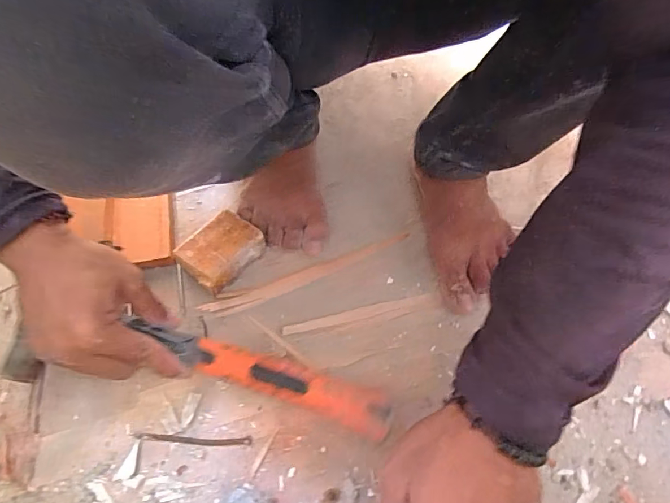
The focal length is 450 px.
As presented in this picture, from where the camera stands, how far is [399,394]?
1.298 feet

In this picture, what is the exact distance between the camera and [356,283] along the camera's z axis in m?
0.454

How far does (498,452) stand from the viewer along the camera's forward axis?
9.78 inches

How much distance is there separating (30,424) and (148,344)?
138mm

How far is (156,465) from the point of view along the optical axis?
36.3 centimetres

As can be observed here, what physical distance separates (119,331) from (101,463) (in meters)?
0.126

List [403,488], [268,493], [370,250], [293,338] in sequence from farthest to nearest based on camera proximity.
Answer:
1. [370,250]
2. [293,338]
3. [268,493]
4. [403,488]

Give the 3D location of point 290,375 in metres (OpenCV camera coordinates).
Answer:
(-0.036, 0.098, 0.353)

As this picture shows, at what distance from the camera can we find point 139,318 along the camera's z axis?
1.195 feet

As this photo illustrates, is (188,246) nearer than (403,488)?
No

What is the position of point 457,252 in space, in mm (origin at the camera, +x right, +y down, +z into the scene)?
(121, 1, 438)

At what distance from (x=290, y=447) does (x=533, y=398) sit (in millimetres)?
214

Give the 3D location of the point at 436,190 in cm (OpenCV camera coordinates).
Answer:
(10.6, -6.4, 46.7)

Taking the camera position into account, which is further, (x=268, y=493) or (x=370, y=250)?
(x=370, y=250)

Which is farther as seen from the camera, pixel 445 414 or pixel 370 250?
pixel 370 250

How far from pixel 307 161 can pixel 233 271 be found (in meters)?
0.142

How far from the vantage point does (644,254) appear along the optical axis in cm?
21.5

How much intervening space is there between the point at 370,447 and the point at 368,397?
0.178 ft

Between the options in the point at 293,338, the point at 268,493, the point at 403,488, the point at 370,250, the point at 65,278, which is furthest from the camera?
the point at 370,250

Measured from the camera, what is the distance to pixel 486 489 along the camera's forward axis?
0.785 ft

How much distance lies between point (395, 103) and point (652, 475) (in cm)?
47.8

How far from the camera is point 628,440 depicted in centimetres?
37.8

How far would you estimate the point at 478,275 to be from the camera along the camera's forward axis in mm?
434
